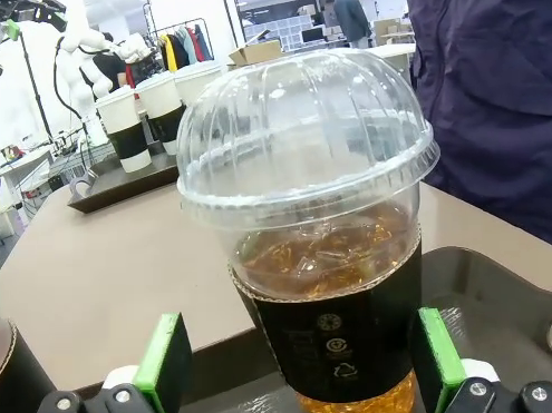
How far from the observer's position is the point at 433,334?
0.11 metres

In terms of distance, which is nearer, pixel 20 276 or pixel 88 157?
pixel 20 276

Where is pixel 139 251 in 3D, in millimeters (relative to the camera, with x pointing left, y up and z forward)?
(164, -53, 467)

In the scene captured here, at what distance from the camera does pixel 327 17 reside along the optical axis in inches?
231.41

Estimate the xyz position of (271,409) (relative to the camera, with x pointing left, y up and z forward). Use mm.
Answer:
(4, -119, 217)

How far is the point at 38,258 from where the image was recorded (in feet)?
1.74

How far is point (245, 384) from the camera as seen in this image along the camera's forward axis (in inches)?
9.39

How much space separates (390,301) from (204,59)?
14.428ft

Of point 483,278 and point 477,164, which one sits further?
point 477,164

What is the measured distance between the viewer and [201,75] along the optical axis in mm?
800

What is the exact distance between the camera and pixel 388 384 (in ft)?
0.48

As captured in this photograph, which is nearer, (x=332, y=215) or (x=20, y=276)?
(x=332, y=215)

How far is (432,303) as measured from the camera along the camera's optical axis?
0.854 ft

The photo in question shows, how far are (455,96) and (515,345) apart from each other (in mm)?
340

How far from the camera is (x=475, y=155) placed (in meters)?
0.46

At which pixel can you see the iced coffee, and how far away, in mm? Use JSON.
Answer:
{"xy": [321, 252], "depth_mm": 114}

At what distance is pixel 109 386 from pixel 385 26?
7.10 m

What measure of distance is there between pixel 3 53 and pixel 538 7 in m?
2.91
